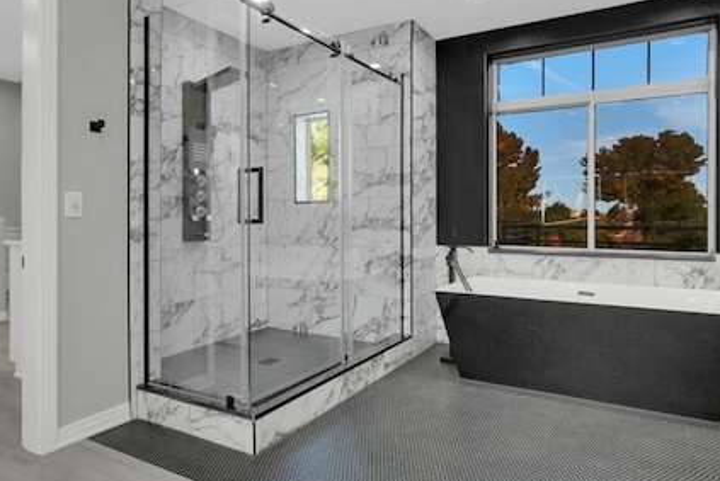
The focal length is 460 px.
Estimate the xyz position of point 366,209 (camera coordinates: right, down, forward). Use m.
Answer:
(0.07, -0.26, 3.81)

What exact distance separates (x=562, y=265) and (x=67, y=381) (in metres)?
3.29

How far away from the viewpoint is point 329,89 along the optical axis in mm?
3514

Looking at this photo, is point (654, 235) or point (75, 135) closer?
point (75, 135)

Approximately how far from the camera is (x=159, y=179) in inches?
107

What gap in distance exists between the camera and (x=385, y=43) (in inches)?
150

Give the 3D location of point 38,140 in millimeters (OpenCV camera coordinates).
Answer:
(-1479, -470, 2191)

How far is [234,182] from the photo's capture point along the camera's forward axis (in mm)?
2818

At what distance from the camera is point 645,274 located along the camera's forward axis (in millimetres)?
3276

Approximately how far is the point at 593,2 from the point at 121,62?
3144 millimetres

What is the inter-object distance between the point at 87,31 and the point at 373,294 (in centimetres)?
251

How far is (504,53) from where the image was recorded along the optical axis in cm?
379

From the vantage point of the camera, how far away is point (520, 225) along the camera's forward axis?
4016 millimetres

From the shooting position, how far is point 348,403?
2.85m

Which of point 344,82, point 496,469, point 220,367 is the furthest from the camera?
point 344,82

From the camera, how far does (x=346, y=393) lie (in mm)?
2905

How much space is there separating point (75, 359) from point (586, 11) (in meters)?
4.00

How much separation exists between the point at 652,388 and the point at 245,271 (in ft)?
7.79

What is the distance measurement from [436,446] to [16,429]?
2.14 m

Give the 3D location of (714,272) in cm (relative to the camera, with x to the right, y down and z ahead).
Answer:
(243, 22, 308)

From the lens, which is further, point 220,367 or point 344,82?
point 344,82

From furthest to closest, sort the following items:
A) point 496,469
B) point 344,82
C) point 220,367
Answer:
point 344,82
point 220,367
point 496,469
